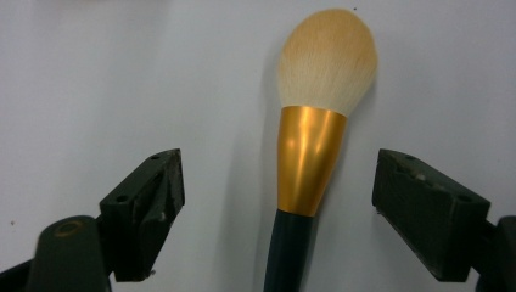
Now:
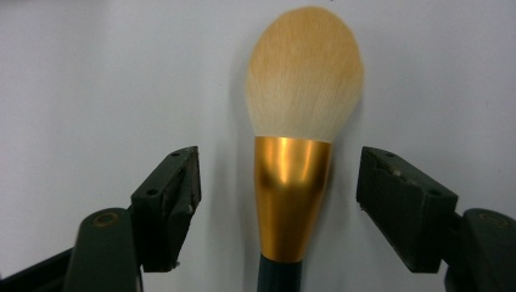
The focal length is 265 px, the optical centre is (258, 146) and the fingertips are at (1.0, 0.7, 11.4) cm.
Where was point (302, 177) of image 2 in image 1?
[319, 142]
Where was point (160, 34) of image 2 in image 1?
[208, 29]
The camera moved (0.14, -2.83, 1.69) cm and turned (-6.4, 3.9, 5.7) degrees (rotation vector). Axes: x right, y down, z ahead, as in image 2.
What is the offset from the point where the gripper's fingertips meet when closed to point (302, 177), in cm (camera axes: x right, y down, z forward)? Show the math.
Match in image 1: (319, 142)
Lens distortion: small
With the camera's turn undone = (319, 142) rotated by (6.4, -3.9, -5.7) degrees = (299, 107)
Disparity in y = 107 - 177 = -70 px
Pixels from centre = 107 - 146 = -39 px
Depth = (focal length * move down - pixels from centre * move ahead) / disparity = (265 * (-2.83) - (-39) * 1.69) / (-70) = (-749.95 - (-65.91)) / (-70) = -684.04 / (-70) = 9.8 cm
Right of the camera = (x - centre x) * depth / focal length = (302 - 258) * 9.8 / 265 = 1.6 cm
Down from the camera = (y - centre y) * depth / focal length = (177 - 146) * 9.8 / 265 = 1.1 cm
From the fingertips = (right, down, depth) - fingertips = (1.6, 1.1, 9.8) - (1.0, 0.7, 11.4) = (0.6, 0.4, -1.6) cm
Between the fingers? yes
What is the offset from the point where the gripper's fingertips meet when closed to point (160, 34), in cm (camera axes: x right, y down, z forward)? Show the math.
Match in image 1: (208, 29)
Lens distortion: small
With the camera's turn undone = (208, 29) rotated by (6.4, -3.9, -5.7) degrees = (172, -4)
Disparity in y = -4 - 34 = -38 px
Pixels from centre = -4 - 146 = -150 px
Depth = (focal length * move down - pixels from centre * move ahead) / disparity = (265 * (-2.83) - (-150) * 1.69) / (-38) = (-749.95 - (-253.5)) / (-38) = -496.45 / (-38) = 13.1 cm
Right of the camera = (x - centre x) * depth / focal length = (160 - 258) * 13.1 / 265 = -4.8 cm
Down from the camera = (y - centre y) * depth / focal length = (34 - 146) * 13.1 / 265 = -5.5 cm
From the fingertips = (right, down, depth) - fingertips = (-4.8, -5.5, 13.1) - (1.0, 0.7, 11.4) = (-5.8, -6.2, 1.7) cm
Between the fingers? no
